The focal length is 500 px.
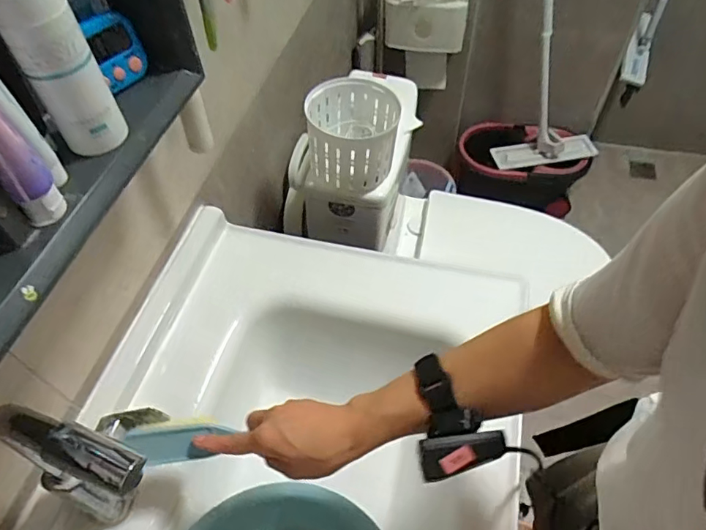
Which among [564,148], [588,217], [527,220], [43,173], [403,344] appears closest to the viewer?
[43,173]

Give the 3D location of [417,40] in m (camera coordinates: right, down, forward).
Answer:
(0.188, -0.658, 1.483)

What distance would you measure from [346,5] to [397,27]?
0.183 meters

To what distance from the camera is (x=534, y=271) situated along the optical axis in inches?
52.96

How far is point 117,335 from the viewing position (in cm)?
63.7

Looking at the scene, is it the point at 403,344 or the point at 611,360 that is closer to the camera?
the point at 611,360

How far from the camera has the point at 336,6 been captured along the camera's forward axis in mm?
1319

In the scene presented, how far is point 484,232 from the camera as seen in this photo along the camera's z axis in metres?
1.358

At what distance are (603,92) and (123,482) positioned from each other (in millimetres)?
1900

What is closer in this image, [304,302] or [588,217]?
[304,302]

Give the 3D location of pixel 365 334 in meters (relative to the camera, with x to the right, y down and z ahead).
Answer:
(0.018, 0.100, 0.726)

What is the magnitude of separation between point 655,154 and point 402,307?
73.53 inches

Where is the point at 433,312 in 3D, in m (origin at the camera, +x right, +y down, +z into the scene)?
(0.115, 0.067, 0.721)

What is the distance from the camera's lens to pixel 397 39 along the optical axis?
1.493 metres

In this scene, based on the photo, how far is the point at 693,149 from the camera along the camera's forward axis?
6.961 ft

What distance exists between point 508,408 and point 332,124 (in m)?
0.652

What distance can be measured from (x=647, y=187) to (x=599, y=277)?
6.829 feet

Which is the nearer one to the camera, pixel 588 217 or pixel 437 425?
pixel 437 425

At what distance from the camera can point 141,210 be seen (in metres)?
0.647

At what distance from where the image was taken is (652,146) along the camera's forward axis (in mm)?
2070

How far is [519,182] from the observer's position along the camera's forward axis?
1751 millimetres

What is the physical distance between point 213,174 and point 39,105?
1.500 ft

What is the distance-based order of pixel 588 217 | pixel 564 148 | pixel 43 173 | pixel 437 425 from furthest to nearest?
pixel 588 217 → pixel 564 148 → pixel 437 425 → pixel 43 173
